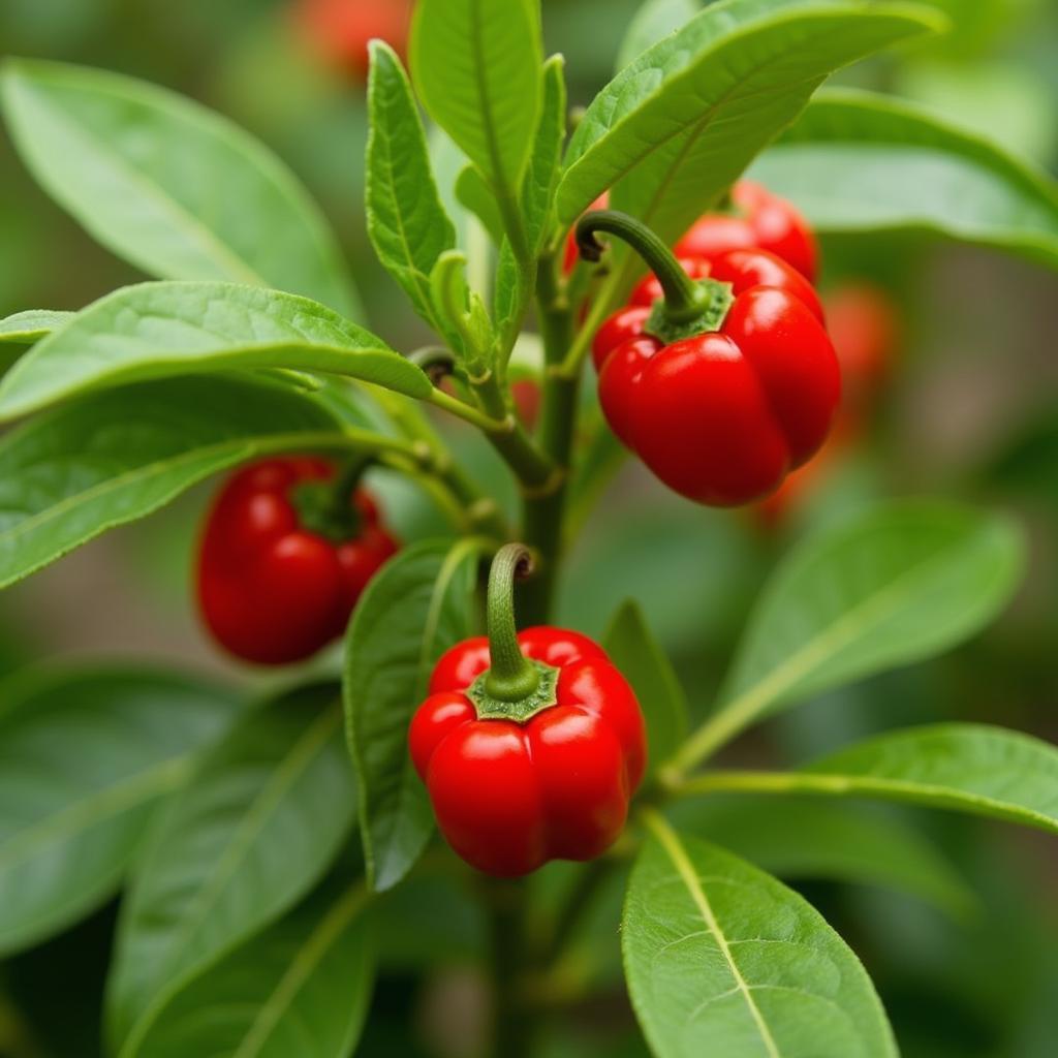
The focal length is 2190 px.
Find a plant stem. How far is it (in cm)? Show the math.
Position in the image: (552, 444)
Endpoints: (541, 622), (555, 263)
Apparent size = sqrt((555 - 541)^2 + (622 - 263)^2) = 359 px
Real size ≈ 4.7 cm
Distance from the camera = focal length * real size / apparent size = 2190 * 4.7 / 359 = 28.7 cm
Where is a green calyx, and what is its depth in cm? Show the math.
Position in the image: (504, 652)
Endpoints: (504, 546), (514, 719)
Apparent size = sqrt((514 - 504)^2 + (719 - 546)^2) = 173 px
Real size ≈ 2.1 cm
Distance from the camera = focal length * real size / apparent size = 2190 * 2.1 / 173 = 26.6 cm
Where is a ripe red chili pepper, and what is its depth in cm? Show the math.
Position in the image: (526, 741)
Endpoints: (507, 547), (538, 865)
Apparent size = sqrt((538 - 507)^2 + (865 - 547)^2) = 320 px
Real size ≈ 3.8 cm
Distance from the camera = focal length * real size / apparent size = 2190 * 3.8 / 320 = 26.0 cm
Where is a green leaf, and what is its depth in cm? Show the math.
Position in the image: (398, 690)
Endpoints: (372, 887), (424, 540)
Apparent size = sqrt((424 - 372)^2 + (887 - 540)^2) = 351 px
Real size ≈ 4.4 cm
Distance from the camera = focal length * real size / apparent size = 2190 * 4.4 / 351 = 27.5 cm
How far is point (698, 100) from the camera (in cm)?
24.4
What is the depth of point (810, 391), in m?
0.26
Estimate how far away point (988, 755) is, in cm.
29.5
